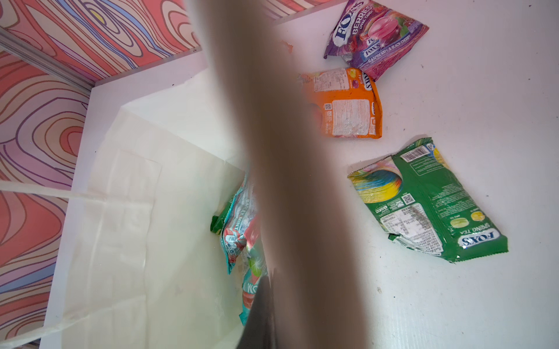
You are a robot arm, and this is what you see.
Does a band rising from the image's bottom edge touch the orange pouch located at (340, 92) before it touches the green pouch located at (422, 206)?
=> No.
If the camera pans left, does the green pouch located at (422, 206) leave the frame earlier or later than whatever is at the centre right now?
=> Earlier.
To nudge the green pouch located at (422, 206) with the gripper, which way should the gripper head, right or left, from the camera's view?
=> Right.
